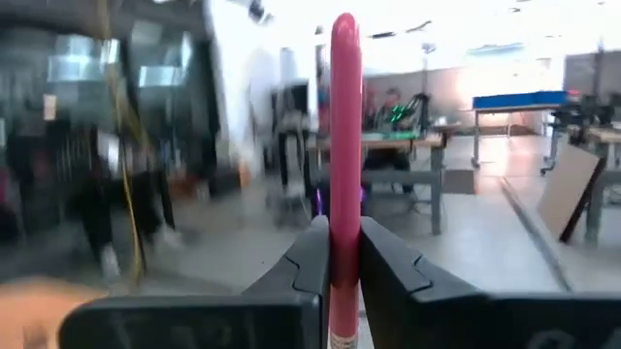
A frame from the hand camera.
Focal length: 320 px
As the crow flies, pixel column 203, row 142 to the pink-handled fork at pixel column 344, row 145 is 516 cm.
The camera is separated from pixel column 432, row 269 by 7 cm.
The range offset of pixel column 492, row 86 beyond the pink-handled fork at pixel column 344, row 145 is 432 cm.
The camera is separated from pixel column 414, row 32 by 442 cm.
